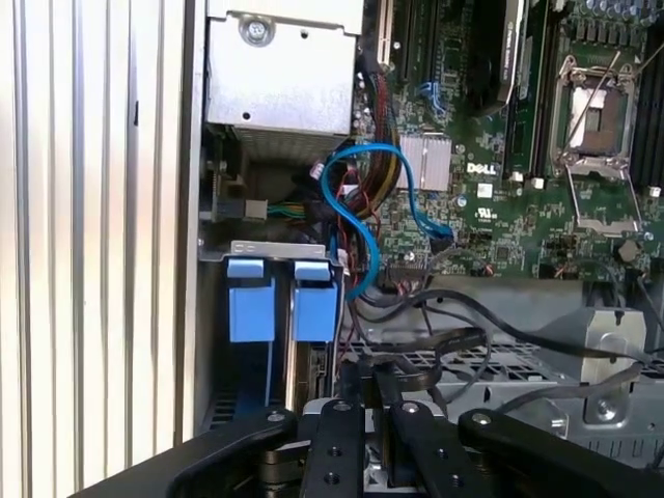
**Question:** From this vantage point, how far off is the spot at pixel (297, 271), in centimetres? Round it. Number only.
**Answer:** 19

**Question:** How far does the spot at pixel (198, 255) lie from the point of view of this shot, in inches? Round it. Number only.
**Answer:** 7

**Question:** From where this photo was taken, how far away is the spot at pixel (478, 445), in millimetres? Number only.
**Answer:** 108

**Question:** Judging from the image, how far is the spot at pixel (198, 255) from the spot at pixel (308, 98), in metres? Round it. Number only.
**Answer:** 0.08

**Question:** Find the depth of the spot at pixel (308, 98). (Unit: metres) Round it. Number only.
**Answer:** 0.18

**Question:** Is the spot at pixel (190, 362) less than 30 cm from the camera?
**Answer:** yes

